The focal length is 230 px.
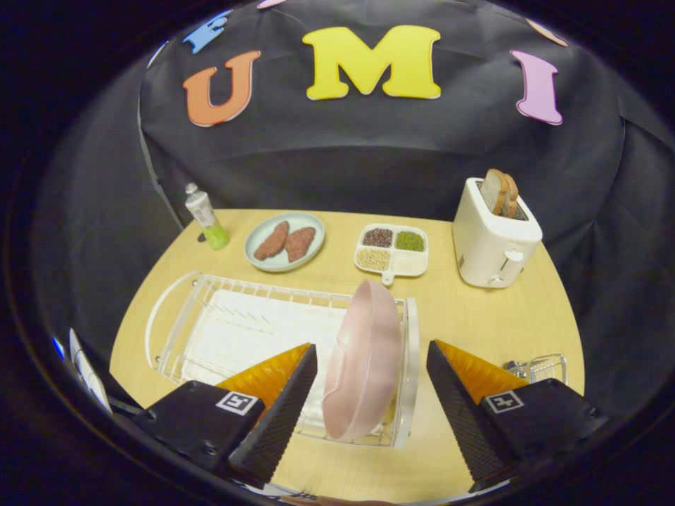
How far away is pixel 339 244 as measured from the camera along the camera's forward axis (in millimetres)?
545

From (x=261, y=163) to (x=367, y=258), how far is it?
48.5 cm

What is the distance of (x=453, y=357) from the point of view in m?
0.105

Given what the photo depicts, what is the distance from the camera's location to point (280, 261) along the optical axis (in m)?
0.516

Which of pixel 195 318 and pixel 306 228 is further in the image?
pixel 306 228

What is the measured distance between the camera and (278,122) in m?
0.527

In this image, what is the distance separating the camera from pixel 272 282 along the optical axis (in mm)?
476

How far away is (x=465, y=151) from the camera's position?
481mm

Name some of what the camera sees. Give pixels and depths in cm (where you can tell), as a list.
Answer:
- pink plate (364,358)
- tube (207,216): 48.1 cm
- white rack (268,330): 36.6 cm

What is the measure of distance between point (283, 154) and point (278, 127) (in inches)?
3.92

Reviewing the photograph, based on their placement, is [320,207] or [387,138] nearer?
[387,138]

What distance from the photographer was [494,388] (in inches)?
2.57

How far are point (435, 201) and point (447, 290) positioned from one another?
1.154 feet

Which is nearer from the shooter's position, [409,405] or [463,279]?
[409,405]

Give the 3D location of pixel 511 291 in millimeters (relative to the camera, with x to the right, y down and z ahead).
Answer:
(361, 92, 367)

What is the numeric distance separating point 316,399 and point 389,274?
0.300 meters

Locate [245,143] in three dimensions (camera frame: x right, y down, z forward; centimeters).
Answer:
(-30.5, -38.7, 58.6)

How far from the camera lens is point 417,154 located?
53.0 centimetres
